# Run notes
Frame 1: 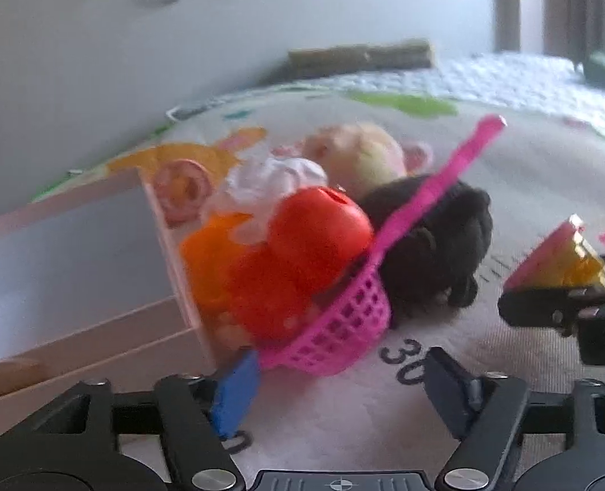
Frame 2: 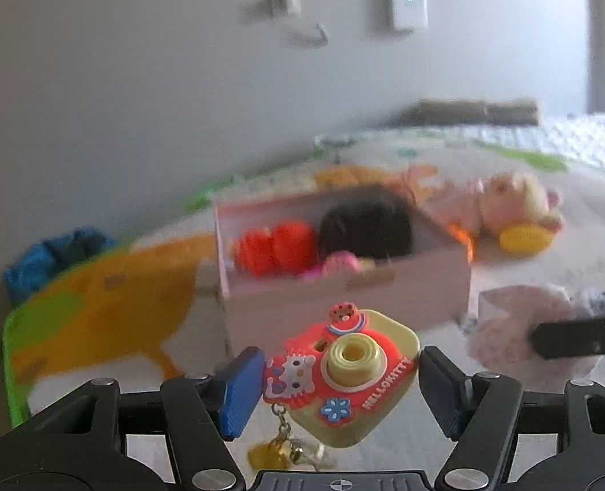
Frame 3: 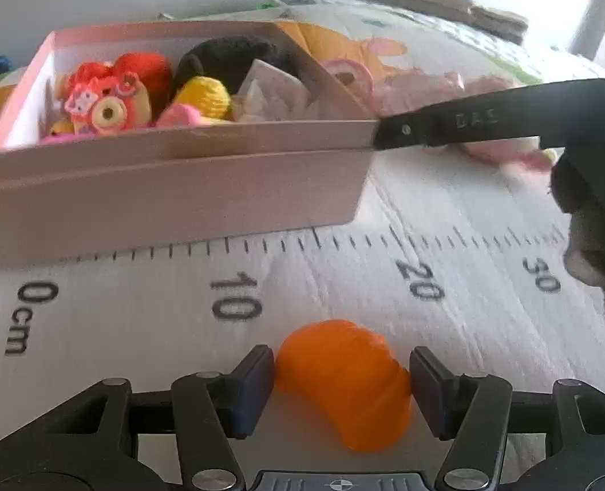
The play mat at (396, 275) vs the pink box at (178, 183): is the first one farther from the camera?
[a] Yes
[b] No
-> a
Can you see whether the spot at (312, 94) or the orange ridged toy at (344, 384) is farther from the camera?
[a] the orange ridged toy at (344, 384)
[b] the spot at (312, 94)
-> b
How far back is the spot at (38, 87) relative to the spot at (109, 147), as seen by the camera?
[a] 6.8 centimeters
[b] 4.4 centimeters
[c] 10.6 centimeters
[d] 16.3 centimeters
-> a
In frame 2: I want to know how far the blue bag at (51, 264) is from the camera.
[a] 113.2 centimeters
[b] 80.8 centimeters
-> a
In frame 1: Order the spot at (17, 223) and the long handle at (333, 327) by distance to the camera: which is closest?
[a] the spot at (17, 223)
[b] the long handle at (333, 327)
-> b
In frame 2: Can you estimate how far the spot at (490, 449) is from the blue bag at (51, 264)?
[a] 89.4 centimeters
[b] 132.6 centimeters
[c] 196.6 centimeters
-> b
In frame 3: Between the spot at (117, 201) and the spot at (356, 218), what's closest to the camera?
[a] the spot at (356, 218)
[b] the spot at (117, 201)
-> b
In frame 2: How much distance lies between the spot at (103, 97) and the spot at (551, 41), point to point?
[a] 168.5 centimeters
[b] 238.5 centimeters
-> a
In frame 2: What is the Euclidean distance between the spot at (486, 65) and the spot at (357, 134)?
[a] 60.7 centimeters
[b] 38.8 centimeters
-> a
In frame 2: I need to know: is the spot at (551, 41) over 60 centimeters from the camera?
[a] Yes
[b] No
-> a
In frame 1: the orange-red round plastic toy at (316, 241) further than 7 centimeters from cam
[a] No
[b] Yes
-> b
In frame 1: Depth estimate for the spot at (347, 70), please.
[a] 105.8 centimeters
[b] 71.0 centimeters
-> a
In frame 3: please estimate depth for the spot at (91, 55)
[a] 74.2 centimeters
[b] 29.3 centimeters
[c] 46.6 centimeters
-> b
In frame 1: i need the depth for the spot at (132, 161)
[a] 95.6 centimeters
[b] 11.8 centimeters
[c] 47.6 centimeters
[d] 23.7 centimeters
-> c
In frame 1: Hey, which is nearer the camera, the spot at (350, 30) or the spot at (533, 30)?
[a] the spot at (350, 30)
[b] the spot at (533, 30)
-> a
